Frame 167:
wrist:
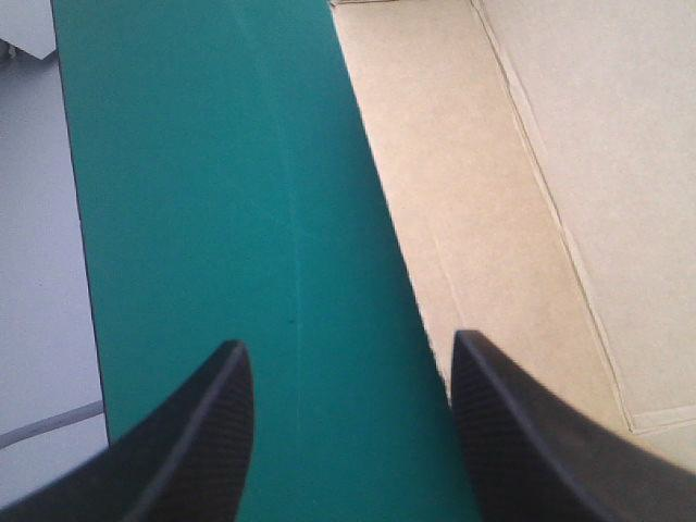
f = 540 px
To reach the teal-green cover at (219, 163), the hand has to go left.
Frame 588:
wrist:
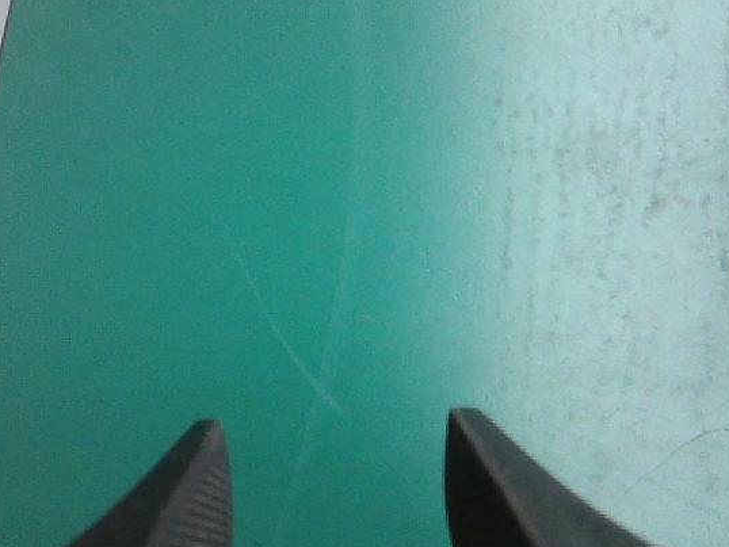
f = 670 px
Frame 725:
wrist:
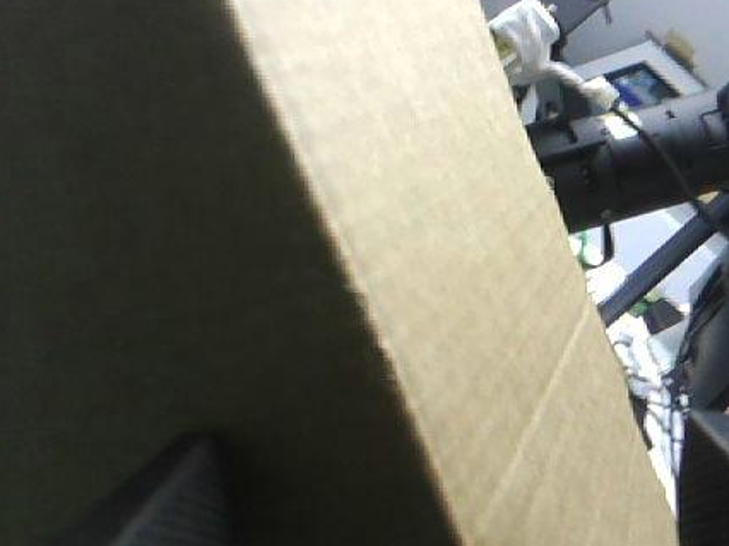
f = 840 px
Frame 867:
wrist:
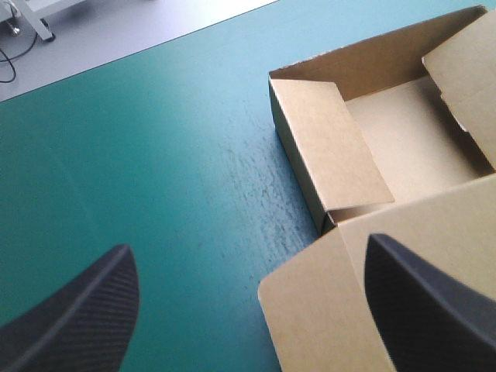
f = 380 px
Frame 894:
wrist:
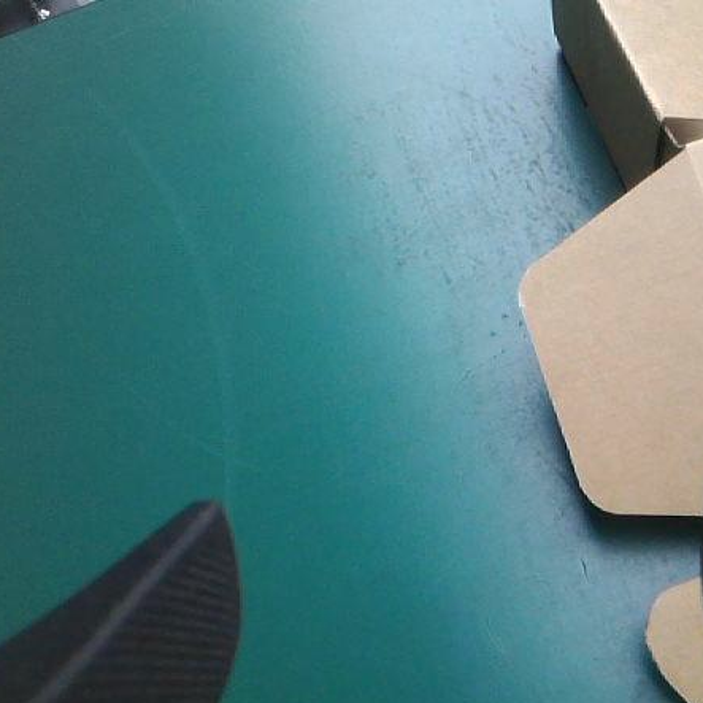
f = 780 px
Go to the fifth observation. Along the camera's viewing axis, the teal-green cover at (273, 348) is 0.48 meters out.
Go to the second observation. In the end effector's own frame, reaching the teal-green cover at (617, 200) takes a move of 0.12 meters right, 0.01 meters up and 0.17 meters forward.
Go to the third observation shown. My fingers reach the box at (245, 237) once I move 0.03 meters left, 0.04 meters up and 0.00 meters forward.
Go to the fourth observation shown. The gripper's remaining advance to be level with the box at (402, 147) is 0.38 meters.
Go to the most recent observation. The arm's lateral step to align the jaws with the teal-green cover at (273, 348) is 0.11 meters left.
